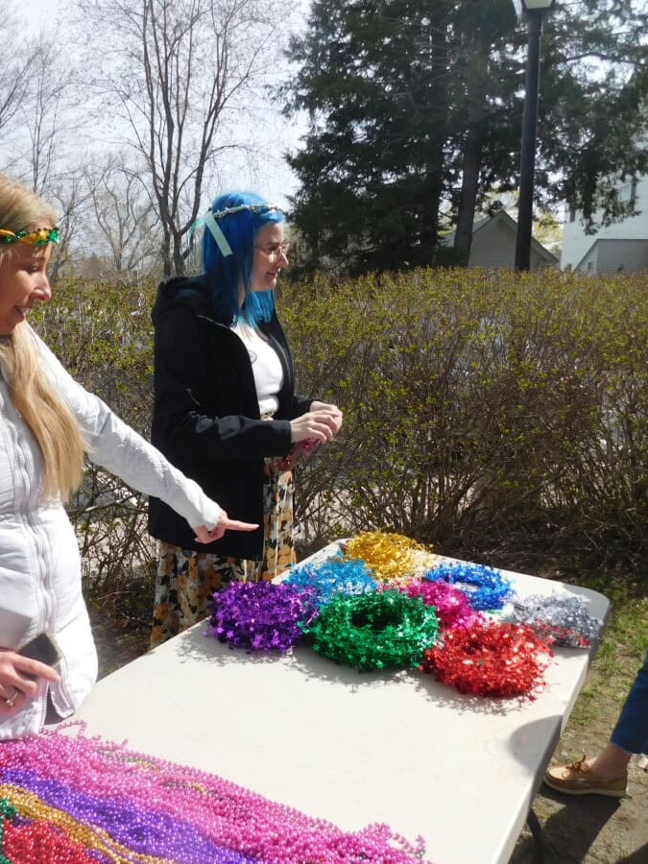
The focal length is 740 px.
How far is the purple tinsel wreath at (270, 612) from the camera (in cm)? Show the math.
Edges: (211, 609), (317, 609)
Real span: about 27.7 cm
Span in pixels = 317 - 211 = 106 px
Depth = focal length * real span / span in pixels = 740 * 27.7 / 106 = 193.4 cm
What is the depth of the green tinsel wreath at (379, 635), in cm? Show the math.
Edges: (304, 633), (438, 623)
Real span: about 33.9 cm
Span in pixels = sqrt((438 - 304)^2 + (633 - 623)^2) = 134 px
Depth = focal length * real span / span in pixels = 740 * 33.9 / 134 = 187.2 cm
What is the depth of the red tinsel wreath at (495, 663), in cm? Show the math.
Edges: (425, 651), (544, 674)
Real span: about 28.6 cm
Span in pixels = sqrt((544 - 425)^2 + (674 - 651)^2) = 121 px
Depth = focal length * real span / span in pixels = 740 * 28.6 / 121 = 174.9 cm
